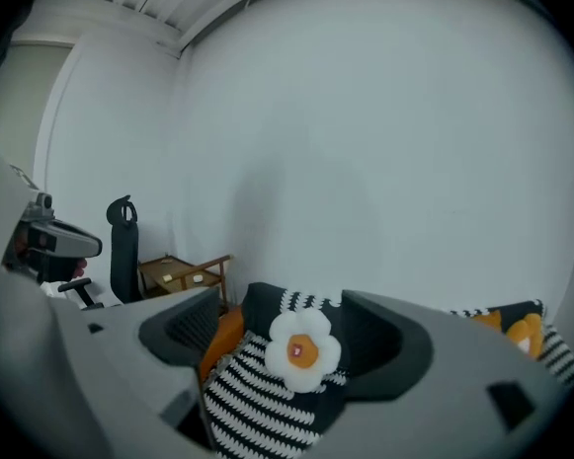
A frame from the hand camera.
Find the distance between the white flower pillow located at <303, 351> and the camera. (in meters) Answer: 0.476 m, roughly.
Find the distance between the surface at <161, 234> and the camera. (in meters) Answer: 0.985 m, roughly.
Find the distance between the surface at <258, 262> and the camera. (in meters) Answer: 0.748 m, roughly.
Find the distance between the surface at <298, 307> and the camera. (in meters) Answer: 0.602 m, roughly.
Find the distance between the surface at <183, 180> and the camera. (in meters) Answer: 0.960 m, roughly.
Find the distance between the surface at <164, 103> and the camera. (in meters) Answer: 0.809 m, roughly.
